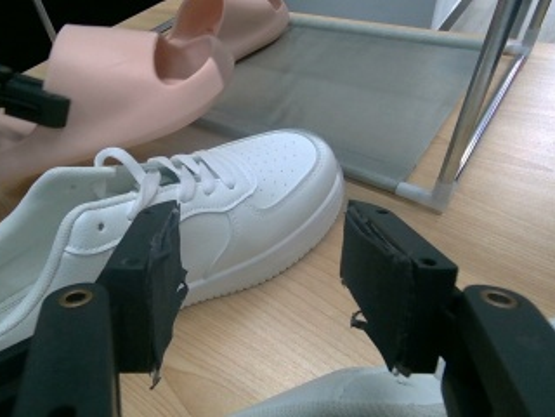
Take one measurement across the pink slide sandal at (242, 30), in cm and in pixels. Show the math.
Physical size ≈ 14.5 cm
Opposite edges: (172, 30), (283, 30)
Apparent size = 283 - 172 = 111 px
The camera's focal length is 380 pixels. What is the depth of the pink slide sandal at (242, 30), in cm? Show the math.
Distance from the camera = focal length · physical size / apparent size = 380 · 14.5 / 111 = 49.6 cm
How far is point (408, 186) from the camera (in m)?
0.28
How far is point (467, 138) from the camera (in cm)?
22.9
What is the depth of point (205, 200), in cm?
21.1
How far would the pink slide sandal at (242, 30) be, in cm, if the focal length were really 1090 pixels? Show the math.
Distance from the camera = focal length · physical size / apparent size = 1090 · 14.5 / 111 = 142.4 cm
